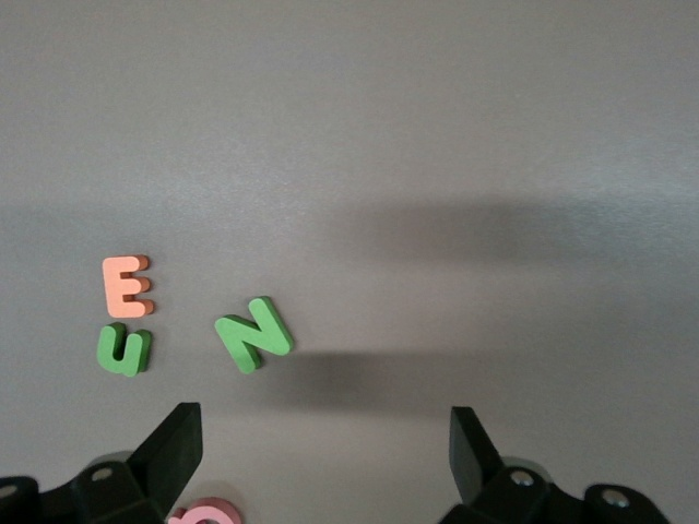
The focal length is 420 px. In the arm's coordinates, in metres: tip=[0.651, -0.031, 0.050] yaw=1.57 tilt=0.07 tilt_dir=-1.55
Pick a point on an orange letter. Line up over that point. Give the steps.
Orange letter: pixel (122, 286)
Spot straight below the gripper: (340, 378)
Gap right in the image ≈ -0.108 m
Gap up in the image ≈ 0.050 m
Image right, in the arm's axes = (cos(yaw), sin(yaw)) = (cos(1.57), sin(1.57)) = (0.001, 1.000)
Image up, in the arm's axes = (-sin(yaw), cos(yaw)) = (-1.000, 0.001)
Move = gap right · image right + gap up · image up = -0.108 · (0.001, 1.000) + 0.050 · (-1.000, 0.001) = (-0.050, -0.108) m
New position = tip + move = (0.651, -0.031) + (-0.050, -0.108) = (0.601, -0.139) m
Length of the move = √((-0.050)² + (-0.108)²) = 0.119 m
Lined up before the move (within 0.02 m)? 0.119 ≥ 0.02, so no
